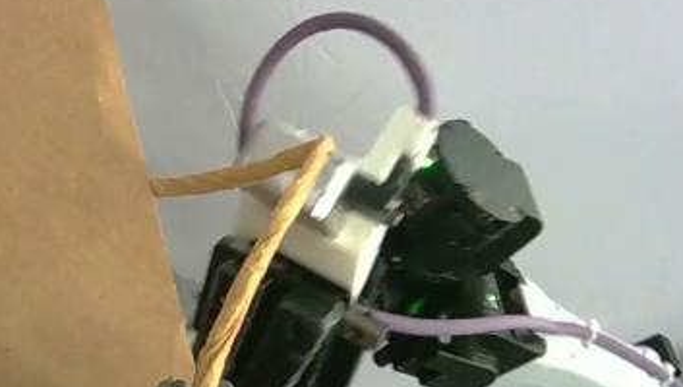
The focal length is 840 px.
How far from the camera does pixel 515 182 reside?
1.338 ft

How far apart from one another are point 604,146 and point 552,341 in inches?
14.63

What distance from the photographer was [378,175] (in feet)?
1.022

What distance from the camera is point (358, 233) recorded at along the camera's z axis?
0.331 metres

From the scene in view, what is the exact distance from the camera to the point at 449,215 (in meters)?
0.389

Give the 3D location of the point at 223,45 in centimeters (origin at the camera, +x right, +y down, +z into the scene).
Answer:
(-11.7, -14.3, 82.5)

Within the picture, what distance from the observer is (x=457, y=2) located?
0.793m

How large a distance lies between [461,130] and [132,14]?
0.517 meters

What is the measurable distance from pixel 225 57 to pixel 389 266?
1.538ft

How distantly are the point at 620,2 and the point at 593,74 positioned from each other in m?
0.063

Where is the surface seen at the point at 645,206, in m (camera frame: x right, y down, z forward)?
(0.283, 0.015, 0.851)

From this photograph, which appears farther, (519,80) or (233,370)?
(519,80)

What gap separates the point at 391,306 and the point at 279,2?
1.481 ft

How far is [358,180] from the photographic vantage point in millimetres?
314

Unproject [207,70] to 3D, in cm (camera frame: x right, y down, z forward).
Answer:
(-13.4, -12.1, 83.8)

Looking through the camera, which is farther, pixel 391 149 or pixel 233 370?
pixel 233 370

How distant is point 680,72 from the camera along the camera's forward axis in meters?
0.799

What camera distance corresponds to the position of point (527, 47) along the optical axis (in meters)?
0.802

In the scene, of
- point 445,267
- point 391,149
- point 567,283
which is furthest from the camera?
point 567,283

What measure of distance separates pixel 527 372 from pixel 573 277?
0.401 metres

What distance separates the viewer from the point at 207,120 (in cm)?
85.7

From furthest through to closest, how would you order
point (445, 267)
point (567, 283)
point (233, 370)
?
point (567, 283) > point (445, 267) > point (233, 370)
